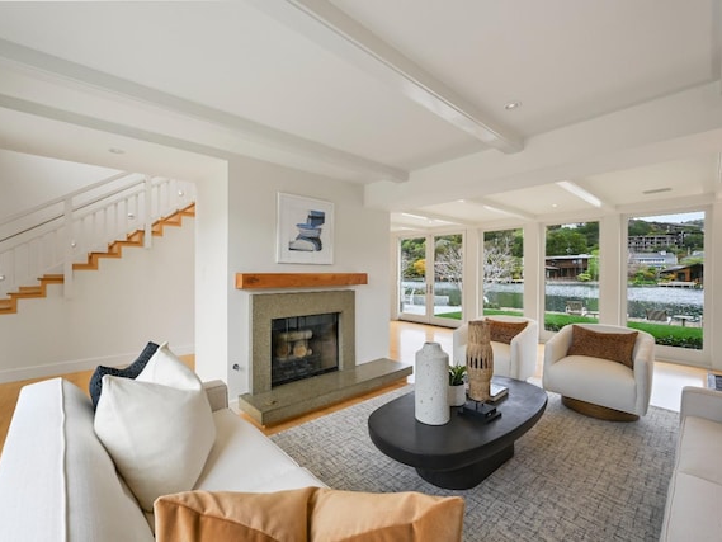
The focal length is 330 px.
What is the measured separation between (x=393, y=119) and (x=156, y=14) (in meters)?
1.53

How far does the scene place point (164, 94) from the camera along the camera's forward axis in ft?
6.92

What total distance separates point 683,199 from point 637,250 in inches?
34.0

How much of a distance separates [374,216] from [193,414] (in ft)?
11.1

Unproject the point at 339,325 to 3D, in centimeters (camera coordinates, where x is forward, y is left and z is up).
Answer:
(395, 26, -64)

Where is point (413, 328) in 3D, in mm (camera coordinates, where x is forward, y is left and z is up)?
(7405, -1153, -1263)

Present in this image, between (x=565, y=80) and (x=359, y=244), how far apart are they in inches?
103

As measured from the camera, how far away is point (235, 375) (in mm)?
3059

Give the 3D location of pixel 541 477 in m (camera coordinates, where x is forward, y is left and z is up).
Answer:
(2.05, -1.10, -1.27)

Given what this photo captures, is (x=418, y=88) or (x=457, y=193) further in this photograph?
(x=457, y=193)

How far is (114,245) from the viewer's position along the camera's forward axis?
15.1 ft

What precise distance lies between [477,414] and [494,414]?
104 mm

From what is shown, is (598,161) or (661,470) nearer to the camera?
(661,470)

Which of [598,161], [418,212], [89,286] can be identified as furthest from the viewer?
[418,212]

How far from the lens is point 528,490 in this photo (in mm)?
1934

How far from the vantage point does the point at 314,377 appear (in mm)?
3613

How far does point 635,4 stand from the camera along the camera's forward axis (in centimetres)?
142

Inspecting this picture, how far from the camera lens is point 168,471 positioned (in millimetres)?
1166

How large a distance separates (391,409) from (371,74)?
1.97 metres

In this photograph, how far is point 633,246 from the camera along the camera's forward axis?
201 inches

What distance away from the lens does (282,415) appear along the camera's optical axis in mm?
2846

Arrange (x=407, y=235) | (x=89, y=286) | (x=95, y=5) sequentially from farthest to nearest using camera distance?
(x=407, y=235) → (x=89, y=286) → (x=95, y=5)
